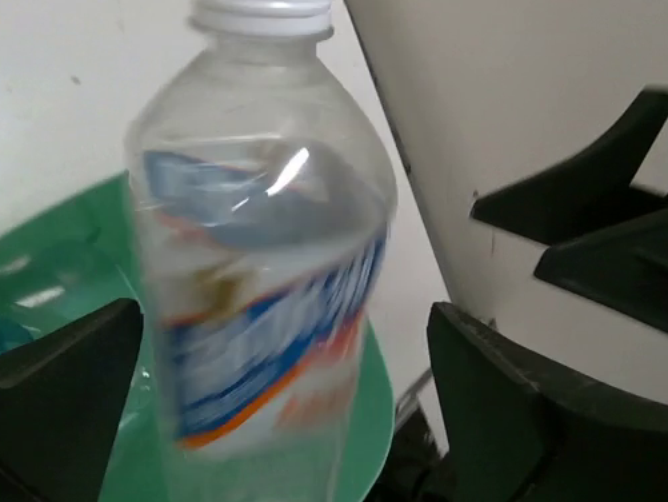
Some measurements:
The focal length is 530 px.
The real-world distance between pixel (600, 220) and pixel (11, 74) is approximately 44.1 cm.
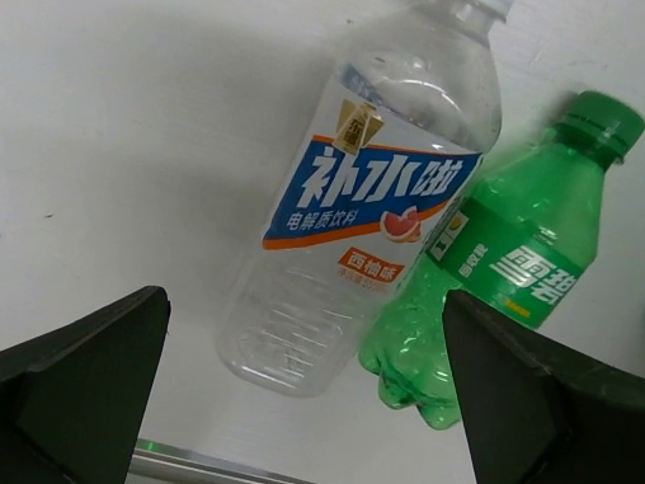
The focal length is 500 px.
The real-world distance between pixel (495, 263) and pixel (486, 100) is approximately 6.5 cm.
